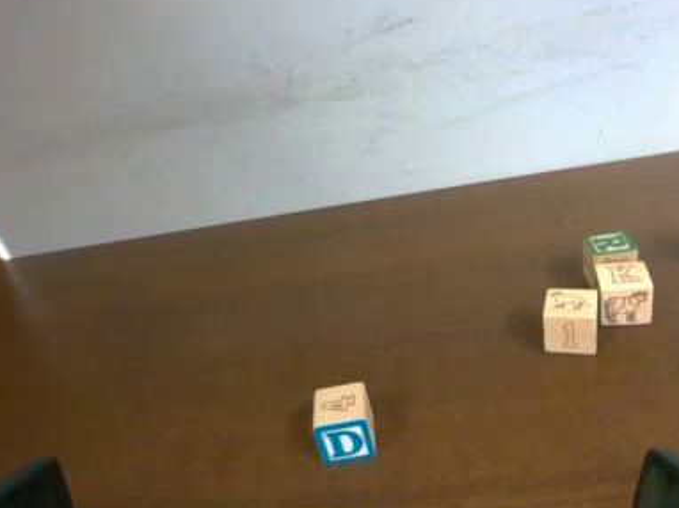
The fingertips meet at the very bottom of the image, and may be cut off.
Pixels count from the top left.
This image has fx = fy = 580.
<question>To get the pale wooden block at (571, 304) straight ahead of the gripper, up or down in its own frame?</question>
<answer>In the end effector's frame, pointing straight at the pale wooden block at (571, 304) requires the gripper to move down.</answer>
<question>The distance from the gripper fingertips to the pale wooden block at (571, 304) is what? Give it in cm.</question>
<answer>Around 28.7 centimeters to the pale wooden block at (571, 304).</answer>
